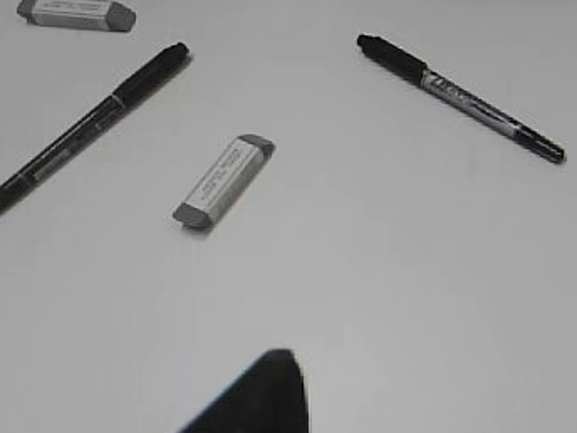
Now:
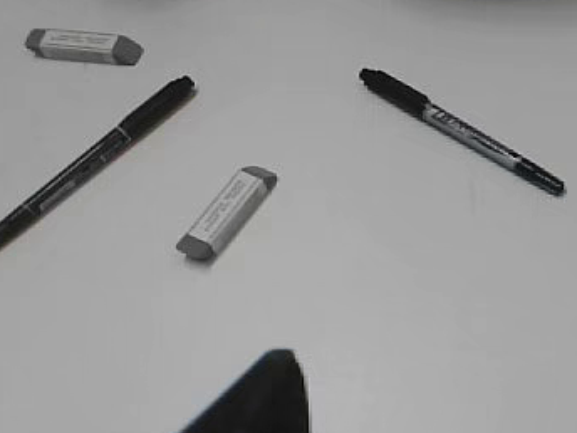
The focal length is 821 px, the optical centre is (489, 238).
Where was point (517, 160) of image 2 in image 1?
[517, 127]
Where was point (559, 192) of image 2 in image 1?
[559, 160]
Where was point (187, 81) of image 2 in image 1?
[181, 48]
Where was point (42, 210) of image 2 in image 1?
[37, 179]
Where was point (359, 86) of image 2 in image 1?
[357, 53]
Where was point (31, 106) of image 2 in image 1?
[24, 74]
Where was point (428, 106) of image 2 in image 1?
[427, 73]
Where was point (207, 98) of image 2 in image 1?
[199, 65]
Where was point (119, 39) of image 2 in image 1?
[113, 5]
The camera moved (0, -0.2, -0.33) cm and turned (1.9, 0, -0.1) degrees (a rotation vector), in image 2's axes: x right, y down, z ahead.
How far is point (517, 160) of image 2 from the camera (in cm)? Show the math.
Match in image 1: (517, 127)
Lens distortion: small
Corrected for the turn = (517, 127) rotated by (-1.9, 0, 0.1) degrees = (517, 155)
Parallax in y = 155 − 160 = -5 px, too small to triangulate
Depth by eye ≈ 43.5 cm
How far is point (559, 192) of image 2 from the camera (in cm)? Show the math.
Match in image 1: (559, 160)
Lens distortion: small
Corrected for the turn = (559, 160) rotated by (-1.9, 0, 0.1) degrees = (559, 188)
Parallax in y = 188 − 192 = -4 px, too small to triangulate
Depth by eye ≈ 42.8 cm
